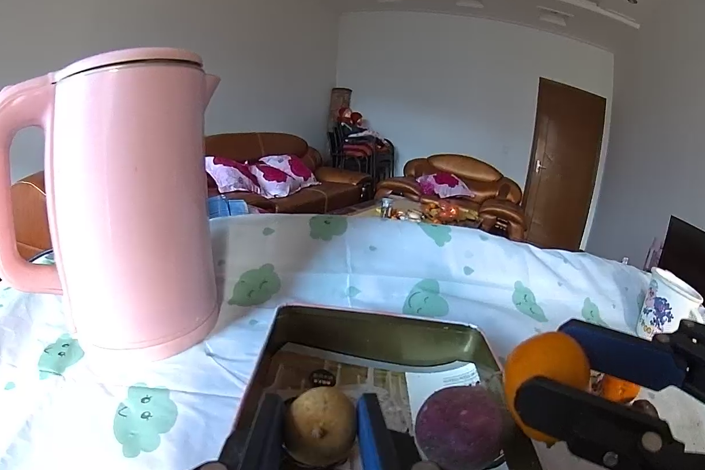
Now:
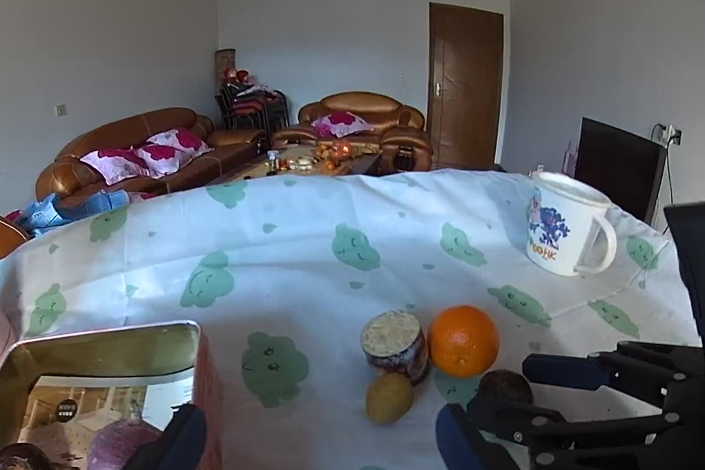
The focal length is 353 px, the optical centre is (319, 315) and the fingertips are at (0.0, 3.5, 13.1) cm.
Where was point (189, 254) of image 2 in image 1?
[404, 275]
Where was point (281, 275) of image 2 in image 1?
[482, 311]
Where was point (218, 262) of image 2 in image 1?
[433, 288]
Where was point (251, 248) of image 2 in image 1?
[454, 283]
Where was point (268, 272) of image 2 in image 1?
[472, 306]
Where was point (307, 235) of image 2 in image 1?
[495, 284]
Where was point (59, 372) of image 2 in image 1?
[308, 343]
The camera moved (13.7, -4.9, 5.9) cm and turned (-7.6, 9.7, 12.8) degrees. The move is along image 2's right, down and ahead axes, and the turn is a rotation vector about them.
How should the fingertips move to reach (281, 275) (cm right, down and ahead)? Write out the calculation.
In image 1: (482, 311)
Lens distortion: too large to triangulate
Estimated depth ≈ 30.6 cm
Right of the camera = (x − centre x) × depth ÷ focal length = (281 − 319) × 30.6 ÷ 353 = -3.3 cm
Down from the camera = (y − centre y) × depth ÷ focal length = (275 − 315) × 30.6 ÷ 353 = -3.5 cm
Offset = (right, down, depth) − fingertips = (-3.3, -3.5, 30.6) − (0.0, 3.5, 13.1) = (-3.3, -7.0, 17.5) cm
If I closed now, would that point be between the fingertips? no
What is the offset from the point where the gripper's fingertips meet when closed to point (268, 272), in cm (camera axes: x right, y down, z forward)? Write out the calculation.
In image 1: (472, 306)
Lens distortion: too large to triangulate
Estimated depth ≈ 30.9 cm
Right of the camera = (x − centre x) × depth ÷ focal length = (268 − 319) × 30.9 ÷ 353 = -4.5 cm
Down from the camera = (y − centre y) × depth ÷ focal length = (272 − 315) × 30.9 ÷ 353 = -3.8 cm
Offset = (right, down, depth) − fingertips = (-4.5, -3.8, 30.9) − (0.0, 3.5, 13.1) = (-4.5, -7.3, 17.8) cm
If I closed now, would that point be between the fingertips? no
